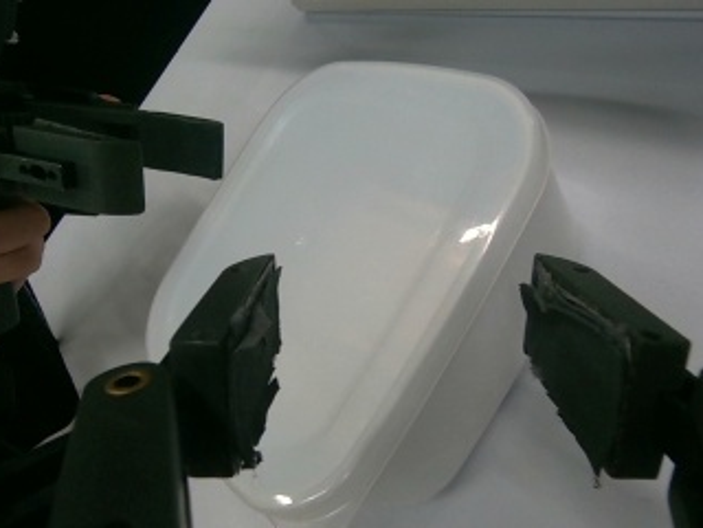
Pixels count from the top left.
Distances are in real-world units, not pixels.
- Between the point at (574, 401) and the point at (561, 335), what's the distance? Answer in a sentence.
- The actual distance between the point at (574, 401) and the point at (561, 335) is close to 12 mm.
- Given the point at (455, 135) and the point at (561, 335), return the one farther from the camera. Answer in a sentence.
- Measured from the camera, the farther of the point at (455, 135) and the point at (561, 335) is the point at (455, 135).
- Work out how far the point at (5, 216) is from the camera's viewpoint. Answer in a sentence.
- The image puts the point at (5, 216) at a depth of 201 mm.
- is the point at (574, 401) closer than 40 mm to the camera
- no
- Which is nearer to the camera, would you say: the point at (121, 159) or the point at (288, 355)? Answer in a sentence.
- Between the point at (288, 355) and the point at (121, 159), the nearer to the camera turns out to be the point at (288, 355).
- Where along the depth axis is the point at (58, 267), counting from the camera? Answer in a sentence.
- The z-distance from the camera to the point at (58, 267) is 402 mm.
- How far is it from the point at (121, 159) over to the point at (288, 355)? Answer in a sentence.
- distance from the point at (121, 159) to the point at (288, 355) is roughly 81 mm
